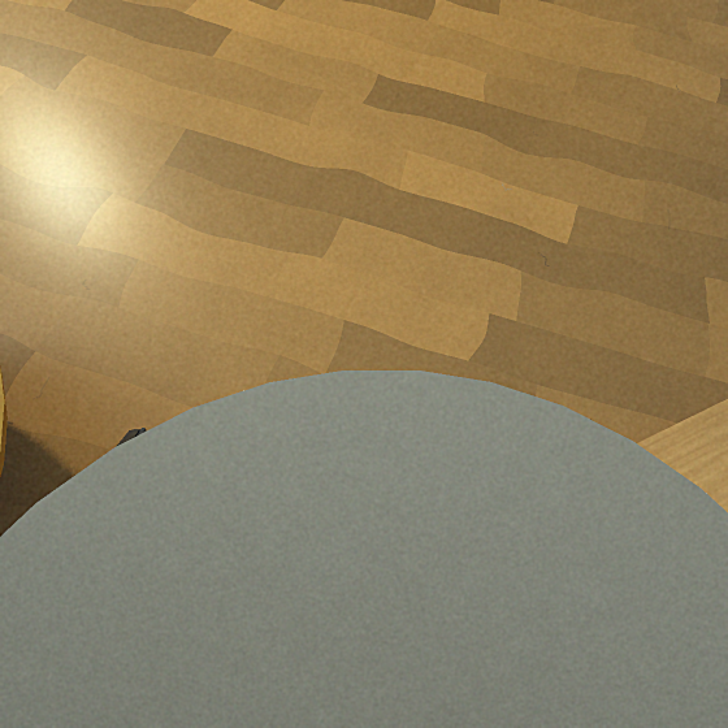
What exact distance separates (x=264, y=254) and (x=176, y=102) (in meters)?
0.09

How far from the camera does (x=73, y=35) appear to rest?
239 mm

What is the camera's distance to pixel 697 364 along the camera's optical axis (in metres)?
0.20

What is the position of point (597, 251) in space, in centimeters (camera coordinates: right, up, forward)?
(9.6, 4.6, 21.4)

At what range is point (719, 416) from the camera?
0.611 feet

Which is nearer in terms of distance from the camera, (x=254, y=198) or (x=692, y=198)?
(x=254, y=198)

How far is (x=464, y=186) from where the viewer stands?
223 mm

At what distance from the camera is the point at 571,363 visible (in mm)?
192

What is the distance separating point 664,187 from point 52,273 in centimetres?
25.4

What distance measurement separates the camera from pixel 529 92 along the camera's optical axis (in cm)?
25.1

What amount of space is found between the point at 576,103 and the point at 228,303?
7.60 inches

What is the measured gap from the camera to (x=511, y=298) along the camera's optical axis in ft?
0.66

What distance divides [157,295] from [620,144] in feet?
0.70

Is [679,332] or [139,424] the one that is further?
[679,332]

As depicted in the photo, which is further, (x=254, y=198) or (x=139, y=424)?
(x=254, y=198)

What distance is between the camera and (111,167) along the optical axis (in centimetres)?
21.0

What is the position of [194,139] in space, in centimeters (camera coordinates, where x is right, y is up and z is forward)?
(-7.1, 9.4, 22.0)
